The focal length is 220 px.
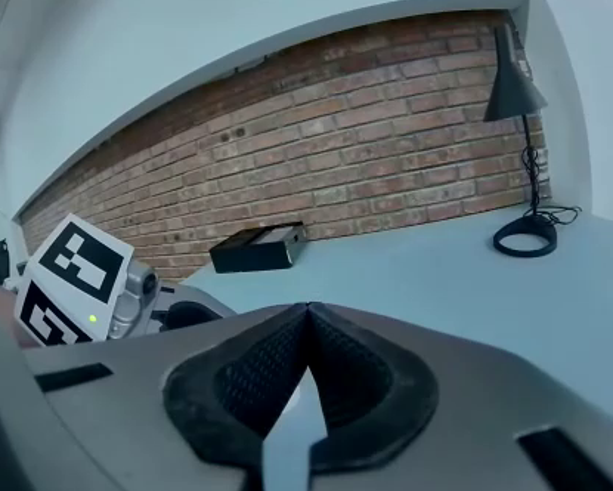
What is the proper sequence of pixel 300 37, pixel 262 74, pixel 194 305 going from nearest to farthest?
pixel 194 305, pixel 300 37, pixel 262 74

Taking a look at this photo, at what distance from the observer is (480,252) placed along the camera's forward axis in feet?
1.394

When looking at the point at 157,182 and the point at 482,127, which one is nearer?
the point at 482,127

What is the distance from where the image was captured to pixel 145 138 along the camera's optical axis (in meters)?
0.832

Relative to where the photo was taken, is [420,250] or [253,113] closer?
[420,250]

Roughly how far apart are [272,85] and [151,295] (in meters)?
0.743

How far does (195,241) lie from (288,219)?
45.9 cm

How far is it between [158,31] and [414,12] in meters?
0.928

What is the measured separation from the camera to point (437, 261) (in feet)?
1.506

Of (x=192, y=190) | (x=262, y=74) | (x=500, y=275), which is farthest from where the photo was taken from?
(x=192, y=190)

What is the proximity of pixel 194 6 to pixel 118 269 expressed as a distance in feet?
3.024

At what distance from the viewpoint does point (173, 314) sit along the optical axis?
0.192 m

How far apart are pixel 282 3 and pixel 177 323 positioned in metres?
0.792

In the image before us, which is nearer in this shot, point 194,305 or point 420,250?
point 194,305

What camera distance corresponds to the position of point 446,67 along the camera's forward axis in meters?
0.474

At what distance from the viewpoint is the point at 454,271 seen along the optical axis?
0.404 m

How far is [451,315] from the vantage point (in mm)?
306

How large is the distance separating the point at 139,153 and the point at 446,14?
4.594 feet

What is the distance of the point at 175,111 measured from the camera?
0.748 metres

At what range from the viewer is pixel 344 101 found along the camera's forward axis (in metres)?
0.597

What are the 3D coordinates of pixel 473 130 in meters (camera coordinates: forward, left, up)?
(0.529, -0.526, 0.330)

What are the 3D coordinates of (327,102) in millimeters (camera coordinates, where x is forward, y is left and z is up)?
(611, -66, 451)

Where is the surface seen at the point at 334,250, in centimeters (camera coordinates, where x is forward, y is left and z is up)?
(66.8, -8.3, -1.7)
